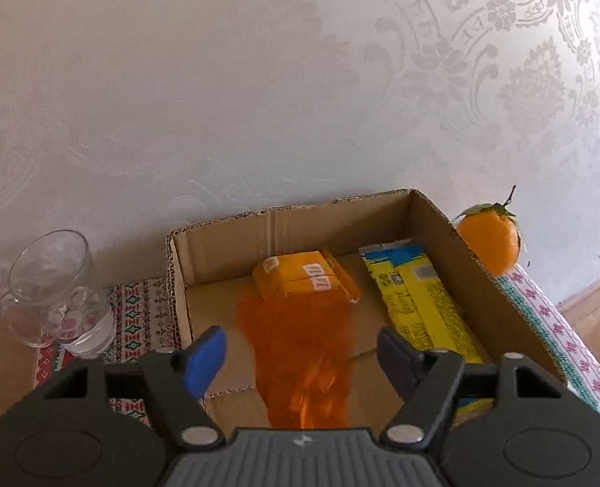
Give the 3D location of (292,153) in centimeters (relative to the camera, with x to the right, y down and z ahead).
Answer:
(-0.6, -8.0, 30.3)

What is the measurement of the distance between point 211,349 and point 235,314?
0.617 feet

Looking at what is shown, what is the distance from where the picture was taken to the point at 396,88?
29.2cm

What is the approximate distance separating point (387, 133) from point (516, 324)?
212 millimetres

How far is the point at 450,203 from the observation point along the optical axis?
1.362ft

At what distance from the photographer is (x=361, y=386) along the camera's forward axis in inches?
9.95

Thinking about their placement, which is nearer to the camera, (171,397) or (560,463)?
(560,463)

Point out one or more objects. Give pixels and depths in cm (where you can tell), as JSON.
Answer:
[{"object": "cardboard box", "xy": [223, 236], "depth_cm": 30.0}, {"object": "glass cup", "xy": [54, 292]}, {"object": "yellow packet", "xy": [418, 305], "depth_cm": 29.0}, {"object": "small orange packet", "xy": [306, 280], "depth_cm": 29.2}, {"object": "orange snack packet", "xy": [297, 348]}]

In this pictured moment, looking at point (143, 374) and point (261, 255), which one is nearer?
point (143, 374)

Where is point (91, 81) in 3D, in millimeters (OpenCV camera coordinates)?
(-154, -120, 204)

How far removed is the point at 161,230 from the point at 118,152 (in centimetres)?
8.8

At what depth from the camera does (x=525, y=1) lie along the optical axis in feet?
0.84

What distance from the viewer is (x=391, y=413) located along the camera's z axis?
235 millimetres

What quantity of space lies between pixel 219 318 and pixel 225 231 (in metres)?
0.08

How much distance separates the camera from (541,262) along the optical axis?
642 millimetres

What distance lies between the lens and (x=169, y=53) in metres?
0.21

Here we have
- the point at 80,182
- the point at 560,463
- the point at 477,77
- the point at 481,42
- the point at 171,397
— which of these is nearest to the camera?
the point at 560,463

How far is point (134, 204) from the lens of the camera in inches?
11.04
